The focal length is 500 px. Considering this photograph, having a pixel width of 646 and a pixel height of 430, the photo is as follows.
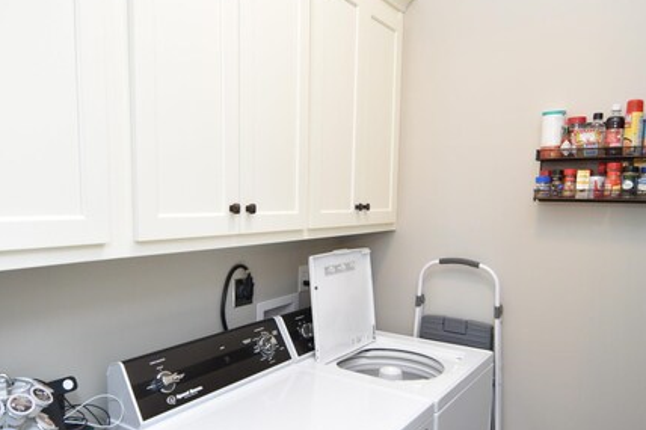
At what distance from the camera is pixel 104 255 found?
3.61 feet

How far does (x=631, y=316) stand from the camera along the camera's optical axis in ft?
6.22

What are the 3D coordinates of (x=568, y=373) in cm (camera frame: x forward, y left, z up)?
(201, -100, -65)

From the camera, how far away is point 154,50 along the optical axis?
1172mm

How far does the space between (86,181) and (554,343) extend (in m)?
1.86

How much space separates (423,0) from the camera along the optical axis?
2307 mm

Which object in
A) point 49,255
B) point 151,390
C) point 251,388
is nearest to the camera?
point 49,255

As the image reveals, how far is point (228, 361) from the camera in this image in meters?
1.54

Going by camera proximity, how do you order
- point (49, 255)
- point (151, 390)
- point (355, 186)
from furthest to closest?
point (355, 186) → point (151, 390) → point (49, 255)

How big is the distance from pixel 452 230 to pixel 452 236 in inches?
1.1

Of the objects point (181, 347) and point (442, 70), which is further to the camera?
point (442, 70)

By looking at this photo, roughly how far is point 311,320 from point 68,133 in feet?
3.87

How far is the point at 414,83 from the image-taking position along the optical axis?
2.33 m

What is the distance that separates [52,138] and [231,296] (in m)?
1.04

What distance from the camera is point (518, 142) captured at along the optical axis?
6.89 feet

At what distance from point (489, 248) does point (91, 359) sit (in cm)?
162

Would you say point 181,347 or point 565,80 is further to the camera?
point 565,80

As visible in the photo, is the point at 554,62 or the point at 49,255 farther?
the point at 554,62

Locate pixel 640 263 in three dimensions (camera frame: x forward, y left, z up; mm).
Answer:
(1881, -1184, -185)

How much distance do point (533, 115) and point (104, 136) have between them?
5.47 ft

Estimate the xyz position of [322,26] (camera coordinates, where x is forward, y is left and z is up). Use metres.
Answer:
(1.74, 0.00, 0.63)

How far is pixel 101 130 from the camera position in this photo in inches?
42.2

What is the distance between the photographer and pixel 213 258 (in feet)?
5.93
